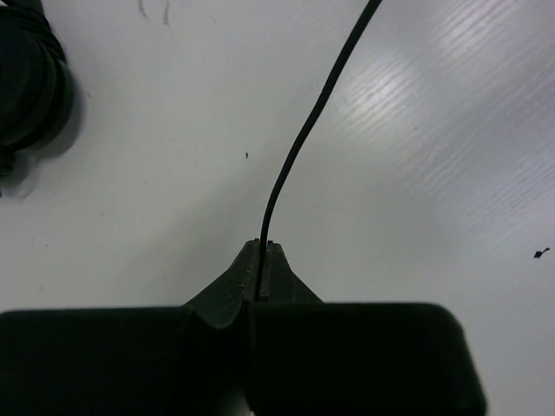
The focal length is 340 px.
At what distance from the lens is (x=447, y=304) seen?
0.21 meters

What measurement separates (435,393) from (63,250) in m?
0.27

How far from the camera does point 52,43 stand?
0.20 m

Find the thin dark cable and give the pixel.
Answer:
(303, 139)

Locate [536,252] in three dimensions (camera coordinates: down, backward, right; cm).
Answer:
(2.6, -19.7, 15.0)

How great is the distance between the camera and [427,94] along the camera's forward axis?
190 millimetres

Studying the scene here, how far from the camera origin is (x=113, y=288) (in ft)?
0.78

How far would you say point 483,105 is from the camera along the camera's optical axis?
18.7cm

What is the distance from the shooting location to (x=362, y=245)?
20.9 cm

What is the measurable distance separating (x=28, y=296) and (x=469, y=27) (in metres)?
0.34

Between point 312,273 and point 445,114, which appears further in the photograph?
point 312,273

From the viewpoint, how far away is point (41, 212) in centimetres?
23.3

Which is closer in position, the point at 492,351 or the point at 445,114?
the point at 445,114

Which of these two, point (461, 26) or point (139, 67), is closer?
point (461, 26)

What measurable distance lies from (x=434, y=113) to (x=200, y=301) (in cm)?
17.0

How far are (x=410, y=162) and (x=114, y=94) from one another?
0.19 m

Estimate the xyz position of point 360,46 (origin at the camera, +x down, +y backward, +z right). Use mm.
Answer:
(-91, -190, 45)

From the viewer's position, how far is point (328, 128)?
200mm
